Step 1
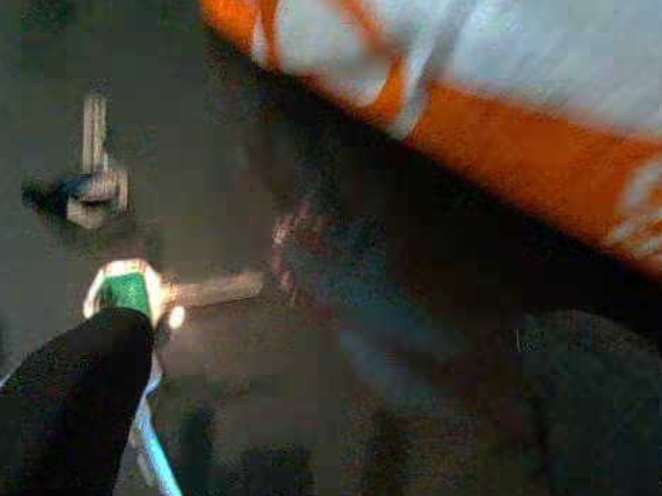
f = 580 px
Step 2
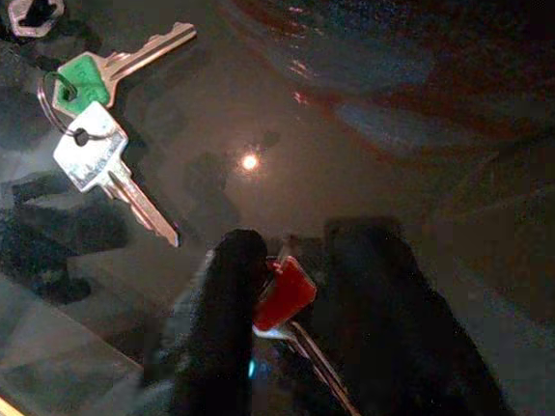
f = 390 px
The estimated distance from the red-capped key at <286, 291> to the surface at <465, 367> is 5.6 cm.
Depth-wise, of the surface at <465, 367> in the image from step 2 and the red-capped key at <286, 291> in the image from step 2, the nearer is the surface at <465, 367> in the image from step 2.
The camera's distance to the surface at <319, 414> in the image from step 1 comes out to 15.5 cm.
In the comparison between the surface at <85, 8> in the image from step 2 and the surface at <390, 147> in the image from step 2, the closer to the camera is the surface at <390, 147> in the image from step 2.
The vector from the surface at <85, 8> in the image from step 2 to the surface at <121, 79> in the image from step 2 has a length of 3.3 cm.
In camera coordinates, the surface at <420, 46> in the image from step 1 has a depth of 13.2 cm.
